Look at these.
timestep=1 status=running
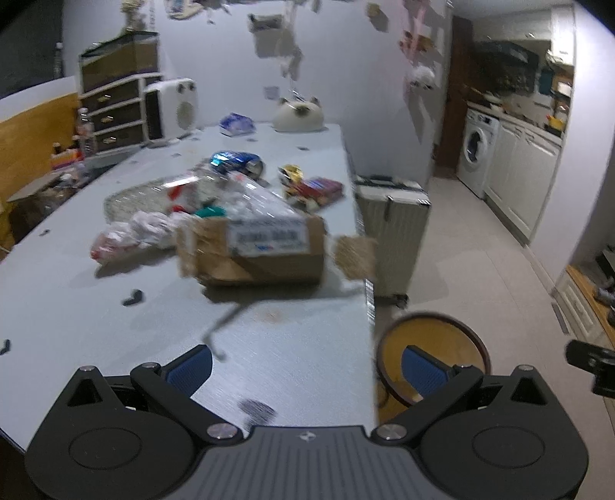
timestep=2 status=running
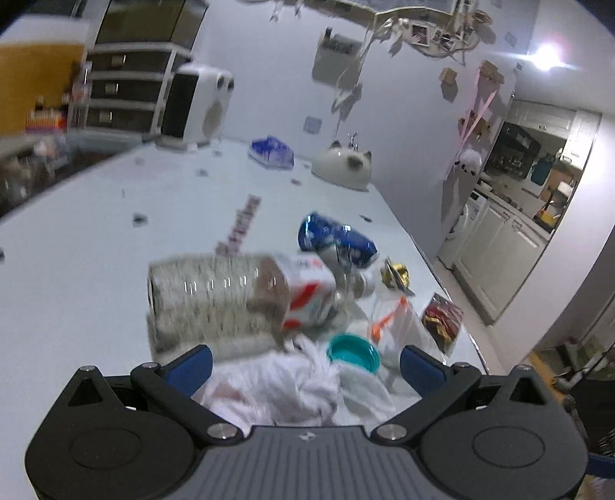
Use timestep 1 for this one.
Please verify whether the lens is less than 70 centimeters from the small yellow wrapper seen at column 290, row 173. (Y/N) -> Y
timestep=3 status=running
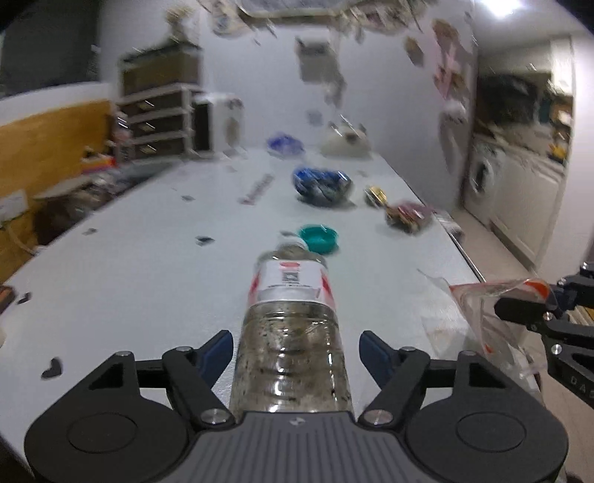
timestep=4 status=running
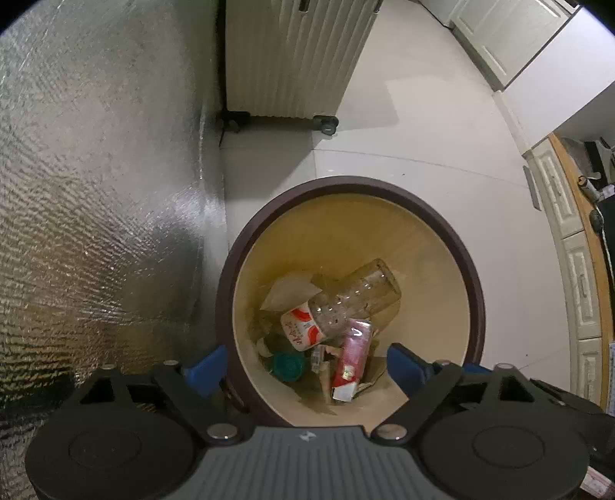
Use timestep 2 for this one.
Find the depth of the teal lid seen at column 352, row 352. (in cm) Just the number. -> 26.3
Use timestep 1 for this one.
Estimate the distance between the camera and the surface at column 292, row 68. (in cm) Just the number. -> 87.0
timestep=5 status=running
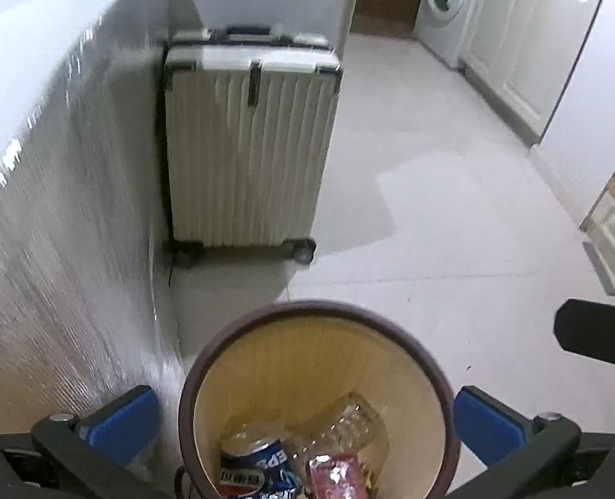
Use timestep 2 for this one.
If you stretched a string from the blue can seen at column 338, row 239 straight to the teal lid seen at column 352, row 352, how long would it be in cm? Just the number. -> 14.3
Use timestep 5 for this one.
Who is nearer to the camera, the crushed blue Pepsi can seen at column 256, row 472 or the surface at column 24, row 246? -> surface at column 24, row 246
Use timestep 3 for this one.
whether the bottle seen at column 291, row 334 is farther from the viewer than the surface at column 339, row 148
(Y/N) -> N
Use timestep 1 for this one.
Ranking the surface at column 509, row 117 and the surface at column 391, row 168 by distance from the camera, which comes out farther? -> surface at column 509, row 117
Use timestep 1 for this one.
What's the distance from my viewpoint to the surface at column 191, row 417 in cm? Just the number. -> 6.2
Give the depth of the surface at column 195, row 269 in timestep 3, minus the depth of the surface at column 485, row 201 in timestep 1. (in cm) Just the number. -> -197.6
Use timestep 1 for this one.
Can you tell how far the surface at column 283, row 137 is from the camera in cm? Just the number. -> 80.8
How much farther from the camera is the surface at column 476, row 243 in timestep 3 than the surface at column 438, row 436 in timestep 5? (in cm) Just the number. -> 162.2
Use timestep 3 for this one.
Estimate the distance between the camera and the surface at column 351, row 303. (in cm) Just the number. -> 26.3
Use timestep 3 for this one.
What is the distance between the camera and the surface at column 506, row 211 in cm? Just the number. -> 194.8
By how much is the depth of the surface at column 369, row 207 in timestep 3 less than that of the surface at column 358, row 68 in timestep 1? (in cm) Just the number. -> 35.9
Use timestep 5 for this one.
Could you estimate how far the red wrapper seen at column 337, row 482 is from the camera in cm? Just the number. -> 42.0
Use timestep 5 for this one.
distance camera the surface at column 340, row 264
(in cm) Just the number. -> 117.6
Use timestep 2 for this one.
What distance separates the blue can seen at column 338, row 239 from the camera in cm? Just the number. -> 34.4
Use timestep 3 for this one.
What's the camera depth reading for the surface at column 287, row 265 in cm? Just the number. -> 20.2
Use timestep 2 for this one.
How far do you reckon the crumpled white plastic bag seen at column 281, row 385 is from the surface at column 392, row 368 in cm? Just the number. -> 15.2
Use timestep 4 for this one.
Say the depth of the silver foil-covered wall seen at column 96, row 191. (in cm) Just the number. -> 11.4
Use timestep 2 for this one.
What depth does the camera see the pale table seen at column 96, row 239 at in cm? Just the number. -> 27.4
